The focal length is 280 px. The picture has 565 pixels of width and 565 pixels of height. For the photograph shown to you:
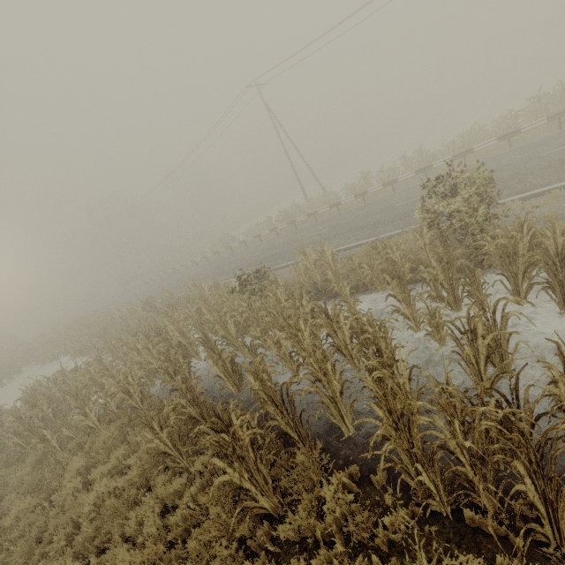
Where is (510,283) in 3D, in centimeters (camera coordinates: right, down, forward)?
(491, 3, 608)

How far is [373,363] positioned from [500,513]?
2.23 m

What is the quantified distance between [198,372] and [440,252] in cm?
897

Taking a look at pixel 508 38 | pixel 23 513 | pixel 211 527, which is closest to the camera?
pixel 211 527

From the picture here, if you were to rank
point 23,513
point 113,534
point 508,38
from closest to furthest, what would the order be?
point 113,534
point 23,513
point 508,38

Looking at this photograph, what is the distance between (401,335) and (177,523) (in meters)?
6.20

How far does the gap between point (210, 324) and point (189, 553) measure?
26.7 ft

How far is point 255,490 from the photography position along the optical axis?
176 inches

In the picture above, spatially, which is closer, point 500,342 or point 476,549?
point 476,549

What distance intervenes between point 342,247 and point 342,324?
26.1ft

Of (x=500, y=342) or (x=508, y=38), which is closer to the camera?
(x=500, y=342)

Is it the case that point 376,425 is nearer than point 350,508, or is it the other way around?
point 350,508

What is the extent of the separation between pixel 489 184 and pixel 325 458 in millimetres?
7908

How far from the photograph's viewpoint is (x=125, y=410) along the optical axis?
966 cm

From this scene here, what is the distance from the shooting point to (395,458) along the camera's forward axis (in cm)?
392

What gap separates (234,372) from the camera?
26.9 ft

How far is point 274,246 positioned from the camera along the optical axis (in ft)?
67.8

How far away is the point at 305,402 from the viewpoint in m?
6.68

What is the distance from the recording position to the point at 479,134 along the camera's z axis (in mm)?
16594

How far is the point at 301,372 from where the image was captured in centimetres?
774
